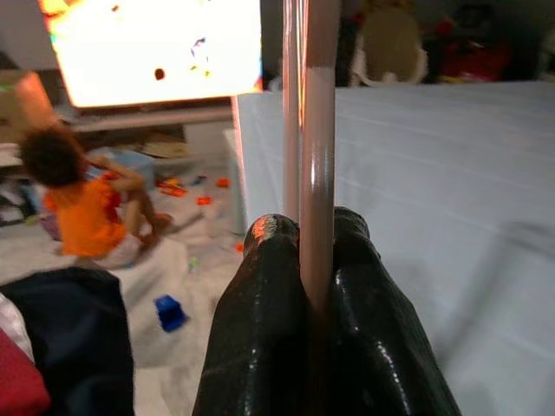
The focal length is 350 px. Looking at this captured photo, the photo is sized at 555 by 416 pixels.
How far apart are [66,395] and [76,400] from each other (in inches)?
0.43

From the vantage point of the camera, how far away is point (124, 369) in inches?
15.89

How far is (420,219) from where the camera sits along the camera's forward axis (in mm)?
316

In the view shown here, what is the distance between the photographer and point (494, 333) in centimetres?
20.7

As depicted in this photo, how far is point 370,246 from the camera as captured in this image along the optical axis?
0.073m

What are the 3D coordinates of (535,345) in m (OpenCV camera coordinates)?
(0.145, 0.079, 0.201)

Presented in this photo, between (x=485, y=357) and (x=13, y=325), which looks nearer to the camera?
(x=485, y=357)

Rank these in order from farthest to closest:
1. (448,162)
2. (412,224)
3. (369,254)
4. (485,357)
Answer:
(448,162)
(412,224)
(485,357)
(369,254)

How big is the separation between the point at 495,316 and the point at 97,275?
0.418m

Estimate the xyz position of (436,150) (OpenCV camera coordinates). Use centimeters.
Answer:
(20.8, -7.6, 46.9)

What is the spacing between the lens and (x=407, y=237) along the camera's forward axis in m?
0.292

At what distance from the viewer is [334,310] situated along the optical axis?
0.063 metres

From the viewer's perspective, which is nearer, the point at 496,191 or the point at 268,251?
the point at 268,251

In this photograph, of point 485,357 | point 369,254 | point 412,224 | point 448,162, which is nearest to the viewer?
point 369,254

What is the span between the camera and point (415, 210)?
0.330 metres

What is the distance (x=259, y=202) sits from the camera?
339 millimetres

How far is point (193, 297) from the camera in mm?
1157

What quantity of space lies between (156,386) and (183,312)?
0.229 metres

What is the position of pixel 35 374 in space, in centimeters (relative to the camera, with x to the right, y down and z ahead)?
(-21.7, 14.8, 31.1)

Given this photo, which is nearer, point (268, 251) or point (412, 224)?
point (268, 251)

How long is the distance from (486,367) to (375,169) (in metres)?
0.259

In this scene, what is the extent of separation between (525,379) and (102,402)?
0.367m
